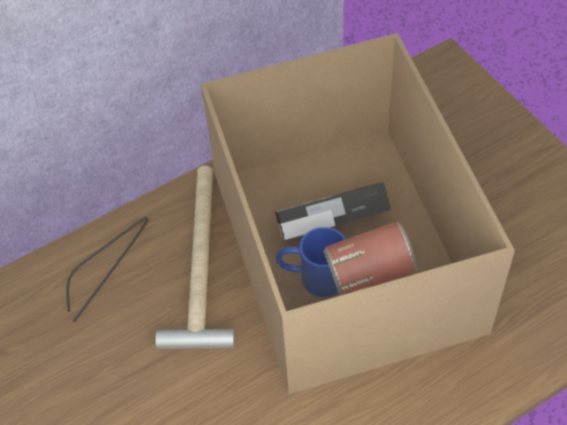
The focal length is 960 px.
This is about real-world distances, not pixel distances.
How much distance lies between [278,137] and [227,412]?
0.443m

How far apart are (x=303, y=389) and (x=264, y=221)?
28.8 centimetres

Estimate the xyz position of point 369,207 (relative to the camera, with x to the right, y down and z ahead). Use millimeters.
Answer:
(131, -7, 1455)

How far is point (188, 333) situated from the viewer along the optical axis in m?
1.359

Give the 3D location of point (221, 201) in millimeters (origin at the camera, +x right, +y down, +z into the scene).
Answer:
(-99, -18, 1521)

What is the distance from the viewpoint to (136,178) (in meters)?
2.075

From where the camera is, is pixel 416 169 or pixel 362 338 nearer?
pixel 362 338

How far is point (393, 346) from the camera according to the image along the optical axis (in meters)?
1.306

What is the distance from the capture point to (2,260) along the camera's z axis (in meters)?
2.020

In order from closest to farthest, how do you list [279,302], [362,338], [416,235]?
[279,302], [362,338], [416,235]

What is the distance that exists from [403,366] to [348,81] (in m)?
0.433

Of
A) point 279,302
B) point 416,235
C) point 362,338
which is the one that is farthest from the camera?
point 416,235

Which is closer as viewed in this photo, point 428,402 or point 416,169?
point 428,402

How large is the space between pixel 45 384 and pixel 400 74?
68.5 cm

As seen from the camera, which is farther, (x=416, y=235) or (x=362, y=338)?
(x=416, y=235)

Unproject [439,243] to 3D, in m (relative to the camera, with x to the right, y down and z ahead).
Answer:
(0.237, 0.046, 1.456)

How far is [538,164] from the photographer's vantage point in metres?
1.538

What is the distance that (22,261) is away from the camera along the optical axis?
1.471 m

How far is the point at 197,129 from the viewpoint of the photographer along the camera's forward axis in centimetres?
207.1

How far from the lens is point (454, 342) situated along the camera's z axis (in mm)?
1354

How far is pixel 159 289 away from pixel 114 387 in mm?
167

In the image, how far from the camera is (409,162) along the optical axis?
1.508 m

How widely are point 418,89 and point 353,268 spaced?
11.23 inches
